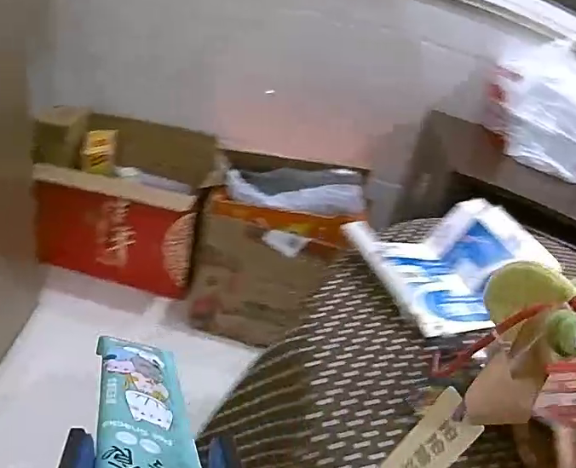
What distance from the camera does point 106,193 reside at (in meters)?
1.24

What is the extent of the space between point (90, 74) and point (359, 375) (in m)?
1.29

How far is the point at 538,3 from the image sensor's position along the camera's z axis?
119.6cm

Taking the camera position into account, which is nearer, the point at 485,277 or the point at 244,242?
the point at 485,277

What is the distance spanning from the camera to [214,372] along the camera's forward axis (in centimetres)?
124.8

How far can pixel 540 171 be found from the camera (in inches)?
43.47

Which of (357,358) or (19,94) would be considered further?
(19,94)

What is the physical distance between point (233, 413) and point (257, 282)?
0.83m

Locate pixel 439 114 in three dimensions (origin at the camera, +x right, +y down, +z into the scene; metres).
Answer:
(0.380, -0.296, 1.242)

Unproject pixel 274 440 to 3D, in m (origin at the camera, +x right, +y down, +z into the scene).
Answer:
(-0.005, 0.138, 0.337)

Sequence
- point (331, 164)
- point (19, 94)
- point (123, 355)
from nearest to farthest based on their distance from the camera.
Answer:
point (123, 355), point (19, 94), point (331, 164)

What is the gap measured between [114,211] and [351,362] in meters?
1.06

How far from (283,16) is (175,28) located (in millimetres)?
278

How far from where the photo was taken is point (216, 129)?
1.41m

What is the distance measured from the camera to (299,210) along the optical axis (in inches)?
48.40

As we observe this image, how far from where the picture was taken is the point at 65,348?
3.882ft

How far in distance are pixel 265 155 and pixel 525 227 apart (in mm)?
615

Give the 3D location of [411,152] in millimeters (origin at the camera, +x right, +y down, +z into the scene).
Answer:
(332, -220, 1368)

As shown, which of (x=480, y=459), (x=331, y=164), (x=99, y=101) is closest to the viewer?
(x=480, y=459)

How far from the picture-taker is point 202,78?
1.34 metres

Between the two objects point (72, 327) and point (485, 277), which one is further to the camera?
point (72, 327)

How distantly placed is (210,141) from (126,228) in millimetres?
327

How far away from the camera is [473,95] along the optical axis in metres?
1.27
